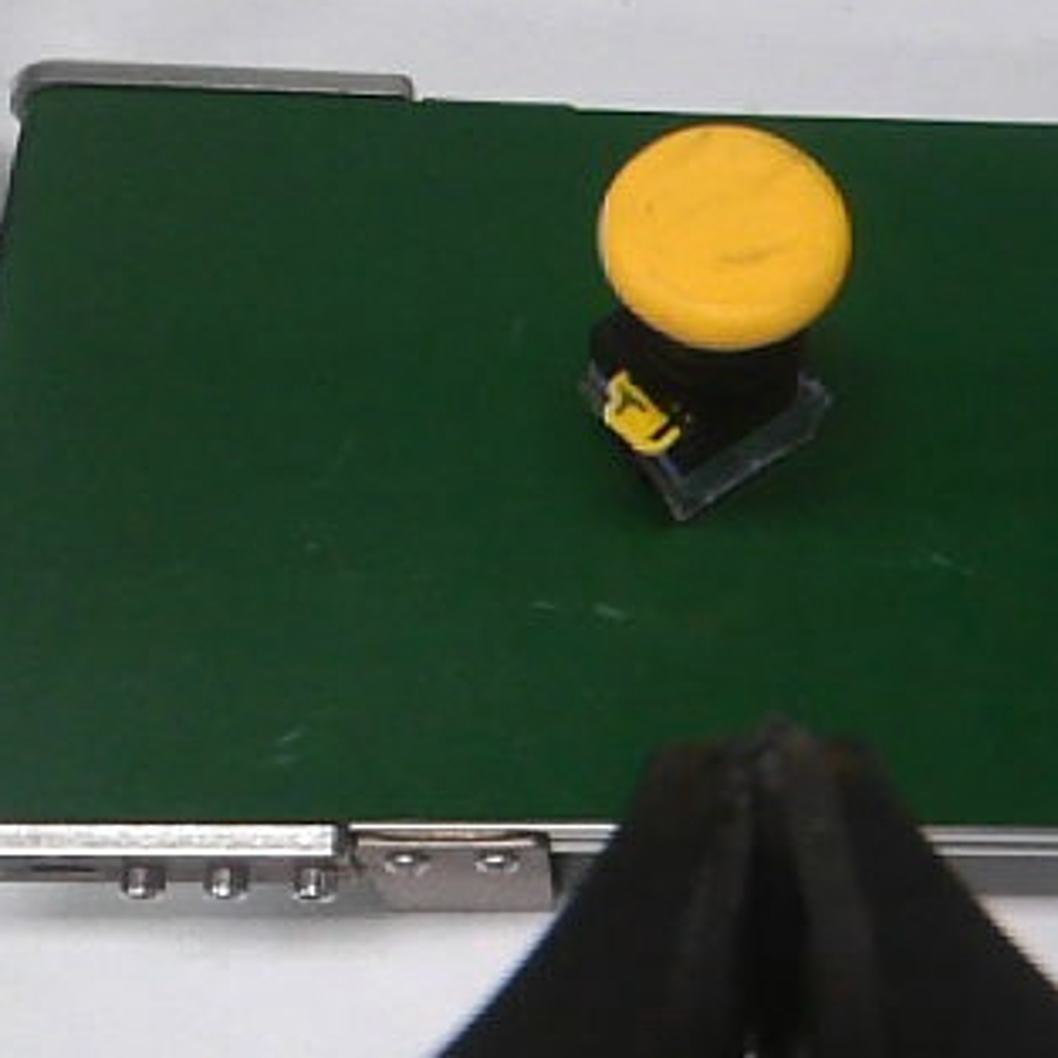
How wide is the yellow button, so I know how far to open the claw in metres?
The yellow button is approximately 0.039 meters in width.
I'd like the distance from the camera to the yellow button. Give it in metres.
The yellow button has a depth from the camera of 0.256 meters.
